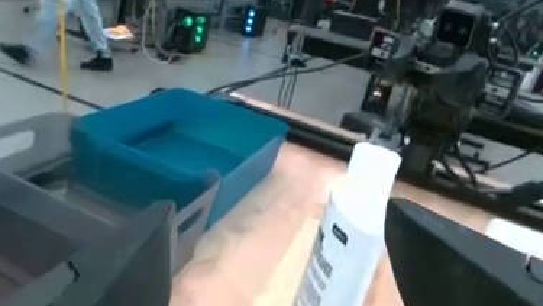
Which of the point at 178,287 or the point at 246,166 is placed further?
the point at 246,166

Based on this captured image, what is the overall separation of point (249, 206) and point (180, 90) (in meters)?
0.227

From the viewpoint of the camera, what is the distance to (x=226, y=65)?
4.999 m

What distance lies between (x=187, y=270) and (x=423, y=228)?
1.180 feet

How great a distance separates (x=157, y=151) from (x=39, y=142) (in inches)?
7.84

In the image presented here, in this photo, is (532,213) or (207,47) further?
(207,47)

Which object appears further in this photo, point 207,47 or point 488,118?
point 207,47

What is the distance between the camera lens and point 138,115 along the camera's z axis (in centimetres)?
61.7

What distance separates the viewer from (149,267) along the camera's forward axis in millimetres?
83

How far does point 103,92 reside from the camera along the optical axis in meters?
3.371

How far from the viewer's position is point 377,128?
3.023 ft

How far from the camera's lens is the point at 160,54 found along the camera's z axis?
15.774 ft

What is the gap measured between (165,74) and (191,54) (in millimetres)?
1025

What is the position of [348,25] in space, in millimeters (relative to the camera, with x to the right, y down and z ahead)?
(203, -344, 1267)

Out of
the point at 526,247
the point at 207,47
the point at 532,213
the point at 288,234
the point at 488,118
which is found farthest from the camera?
the point at 207,47

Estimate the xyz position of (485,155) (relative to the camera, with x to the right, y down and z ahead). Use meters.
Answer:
(0.498, 0.005, 1.137)

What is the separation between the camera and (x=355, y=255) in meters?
0.270

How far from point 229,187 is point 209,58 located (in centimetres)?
473.1

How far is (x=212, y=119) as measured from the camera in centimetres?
69.3

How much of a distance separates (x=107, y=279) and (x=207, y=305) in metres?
0.339

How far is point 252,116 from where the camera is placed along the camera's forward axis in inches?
26.59

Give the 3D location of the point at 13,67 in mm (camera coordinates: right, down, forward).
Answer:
(-1928, -637, 3321)

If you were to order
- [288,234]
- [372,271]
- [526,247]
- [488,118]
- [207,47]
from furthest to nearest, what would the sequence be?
[207,47]
[488,118]
[526,247]
[288,234]
[372,271]
